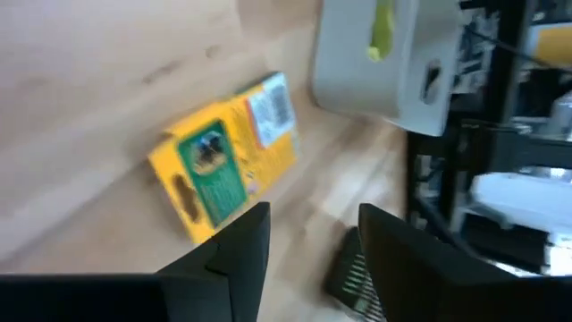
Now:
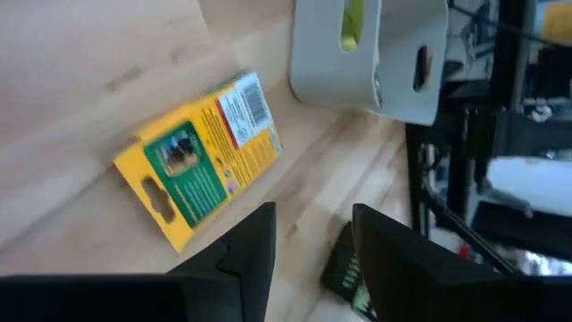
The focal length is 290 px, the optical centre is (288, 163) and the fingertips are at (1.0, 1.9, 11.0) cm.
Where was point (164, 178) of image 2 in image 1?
[193, 177]
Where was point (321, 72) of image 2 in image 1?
[345, 78]
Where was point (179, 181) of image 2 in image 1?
[206, 180]
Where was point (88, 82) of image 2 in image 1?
[125, 75]
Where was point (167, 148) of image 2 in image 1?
[199, 147]
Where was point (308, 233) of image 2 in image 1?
[314, 237]
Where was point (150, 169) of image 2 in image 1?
[181, 167]
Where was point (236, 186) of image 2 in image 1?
[257, 188]
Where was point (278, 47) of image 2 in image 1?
[302, 51]
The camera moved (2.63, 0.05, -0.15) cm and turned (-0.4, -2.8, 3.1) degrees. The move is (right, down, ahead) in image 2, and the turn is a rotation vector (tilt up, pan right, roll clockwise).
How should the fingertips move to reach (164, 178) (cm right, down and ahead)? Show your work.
In image 1: (193, 177)
Lens distortion: small
Without the rotation = (193, 177) rotated by (0.4, 2.8, -3.1) degrees = (209, 179)
Disparity in x = 209 − 164 = 45 px
Pixels from centre = 209 − 288 = -79 px
Depth = (focal length × move right − pixels from centre × move ahead) / disparity = (290 × 2.63 − (-79) × (-0.15)) / 45 = (762.7 − 11.85) / 45 = 750.85 / 45 = 16.7 cm
Right of the camera = (x − centre x) × depth / focal length = (164 − 288) × 16.7 / 290 = -7.1 cm
Down from the camera = (y − centre y) × depth / focal length = (178 − 163) × 16.7 / 290 = 0.9 cm
From the fingertips = (right, down, depth) − fingertips = (-7.1, 0.9, 16.7) − (1.0, 1.9, 11.0) = (-8.1, -1.0, 5.7) cm
Between the fingers? no
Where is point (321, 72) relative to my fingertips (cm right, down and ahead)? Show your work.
In image 1: (345, 78)
Lens distortion: small
Without the rotation = (345, 78) rotated by (0.4, 2.8, -3.1) degrees = (355, 72)
Disparity in x = 355 − 321 = 34 px
Pixels from centre = 355 − 288 = 67 px
Depth = (focal length × move right − pixels from centre × move ahead) / disparity = (290 × 2.63 − 67 × (-0.15)) / 34 = (762.7 − (-10.05)) / 34 = 772.75 / 34 = 22.7 cm
Right of the camera = (x − centre x) × depth / focal length = (321 − 288) × 22.7 / 290 = 2.6 cm
Down from the camera = (y − centre y) × depth / focal length = (72 − 163) × 22.7 / 290 = -7.1 cm
From the fingertips = (right, down, depth) − fingertips = (2.6, -7.1, 22.7) − (1.0, 1.9, 11.0) = (1.6, -9.0, 11.7) cm
Between the fingers? no
